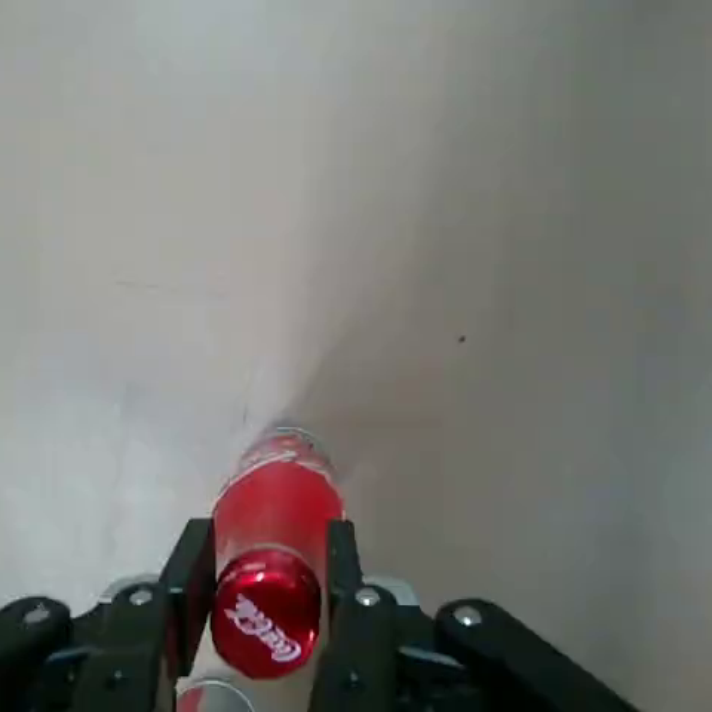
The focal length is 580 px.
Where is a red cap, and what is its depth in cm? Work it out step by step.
Location: (266, 614)
Endpoints: (265, 549), (265, 677)
Apparent size = 677 - 549 = 128 px
Actual size ≈ 3.0 cm
Depth = focal length × actual size / apparent size = 580 × 3.0 / 128 = 13.6 cm
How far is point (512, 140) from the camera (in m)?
0.319
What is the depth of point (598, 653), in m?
0.319
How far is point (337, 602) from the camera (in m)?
0.111
